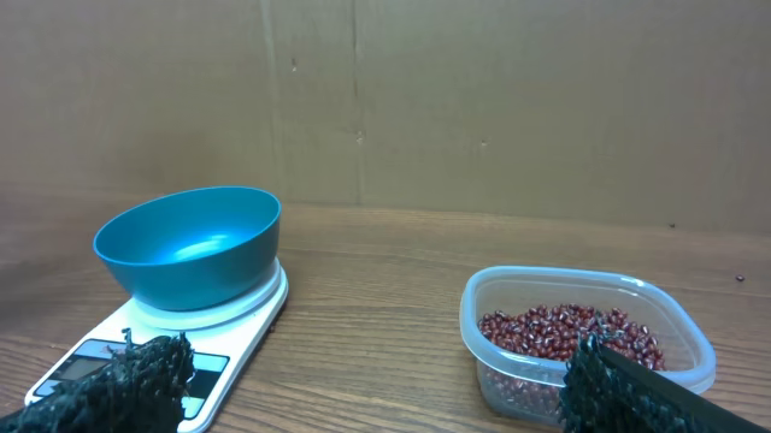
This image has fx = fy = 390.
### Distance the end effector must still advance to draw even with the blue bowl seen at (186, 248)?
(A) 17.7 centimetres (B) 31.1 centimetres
B

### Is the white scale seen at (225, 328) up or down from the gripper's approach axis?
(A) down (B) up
A

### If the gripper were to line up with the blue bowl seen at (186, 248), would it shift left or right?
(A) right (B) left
B

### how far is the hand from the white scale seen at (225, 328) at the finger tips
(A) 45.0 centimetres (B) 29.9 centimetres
B

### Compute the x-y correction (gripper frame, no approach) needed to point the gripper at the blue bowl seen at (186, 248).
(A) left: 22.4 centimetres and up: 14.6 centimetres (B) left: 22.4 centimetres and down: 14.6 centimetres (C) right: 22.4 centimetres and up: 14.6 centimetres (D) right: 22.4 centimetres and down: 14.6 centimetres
B

